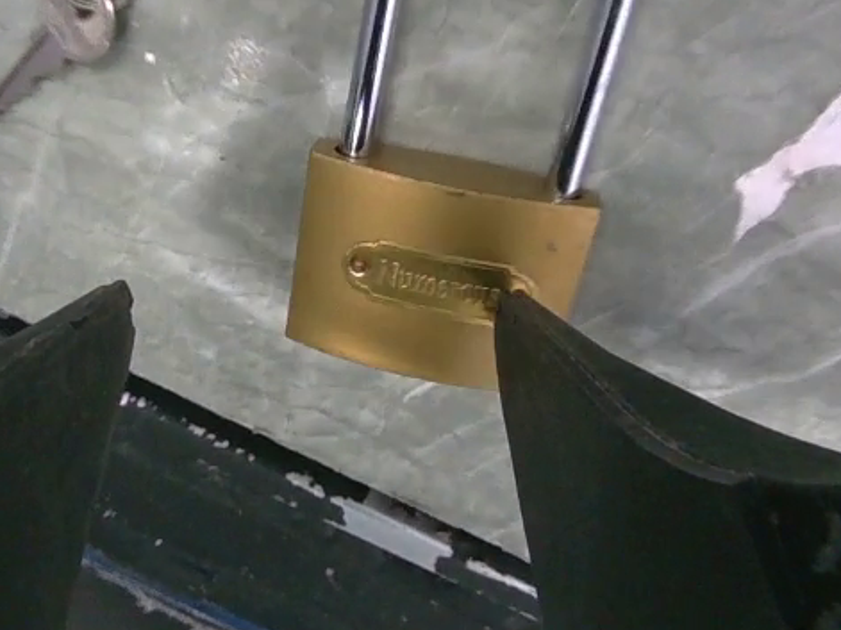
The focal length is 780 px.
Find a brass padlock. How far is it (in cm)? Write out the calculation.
Location: (432, 229)
Edges: (358, 55), (602, 101)
Size in the image = √((602 - 358)² + (101 - 55)²) = 248 px
Physical size ≈ 4.7 cm
Depth = focal length · physical size / size in the image = 780 · 4.7 / 248 = 14.8 cm
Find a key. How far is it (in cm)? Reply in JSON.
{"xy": [75, 36], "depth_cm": 15.7}
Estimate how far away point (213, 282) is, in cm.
18.3
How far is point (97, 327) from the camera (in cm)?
12.5
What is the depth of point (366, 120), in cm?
15.4
